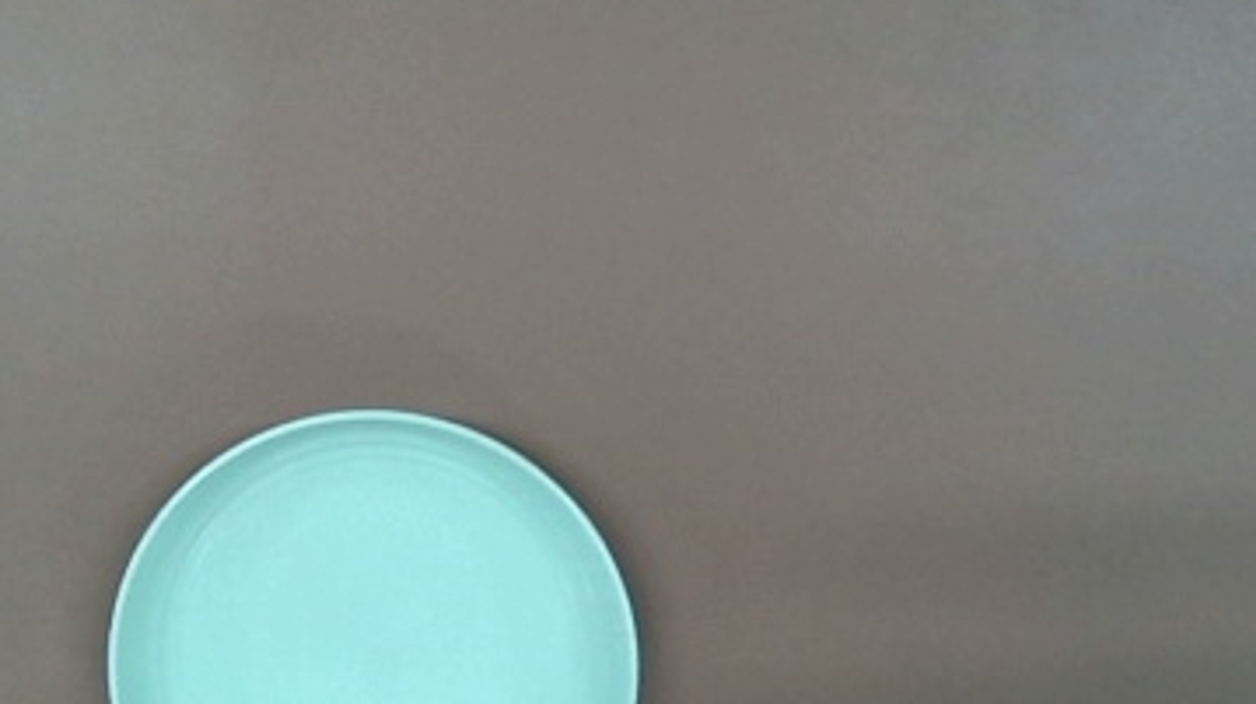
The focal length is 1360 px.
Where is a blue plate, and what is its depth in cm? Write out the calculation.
Position in the image: (372, 625)
Edge pixels: (110, 667), (634, 667)
Size in the image = 634 - 110 = 524 px
Physical size: about 19.7 cm
Distance = focal length * physical size / size in the image = 1360 * 19.7 / 524 = 51.1 cm
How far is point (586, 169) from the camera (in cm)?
51.1
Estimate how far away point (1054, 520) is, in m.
0.525
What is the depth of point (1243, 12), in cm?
50.3
